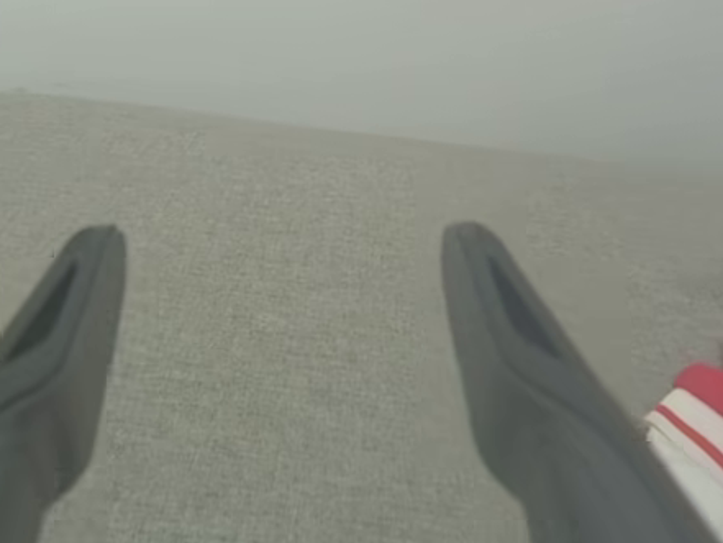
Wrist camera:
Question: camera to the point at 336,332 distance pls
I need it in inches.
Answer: 11.9 in

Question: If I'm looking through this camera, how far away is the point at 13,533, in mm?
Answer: 71 mm

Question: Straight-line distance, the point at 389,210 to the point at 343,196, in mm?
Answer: 24 mm

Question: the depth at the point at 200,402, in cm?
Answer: 26.8 cm

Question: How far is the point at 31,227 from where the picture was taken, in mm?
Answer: 337 mm

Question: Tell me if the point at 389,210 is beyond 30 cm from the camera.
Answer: yep

